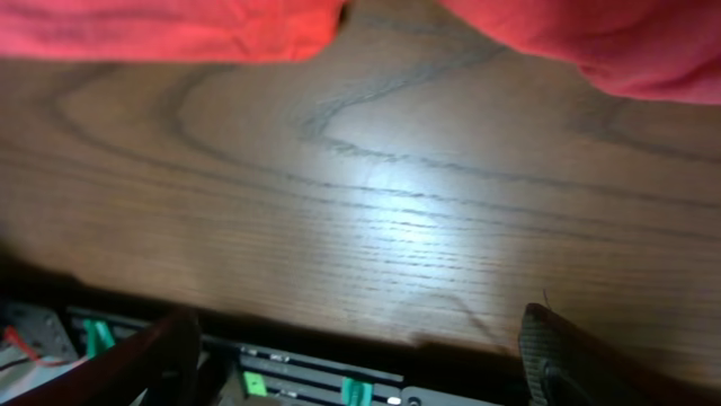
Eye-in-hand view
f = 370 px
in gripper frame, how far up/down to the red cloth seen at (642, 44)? 6.8 cm up.
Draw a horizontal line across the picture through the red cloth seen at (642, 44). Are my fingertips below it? Yes.
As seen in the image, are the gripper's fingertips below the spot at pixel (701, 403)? No.
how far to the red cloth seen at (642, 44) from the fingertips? Around 15.9 cm.
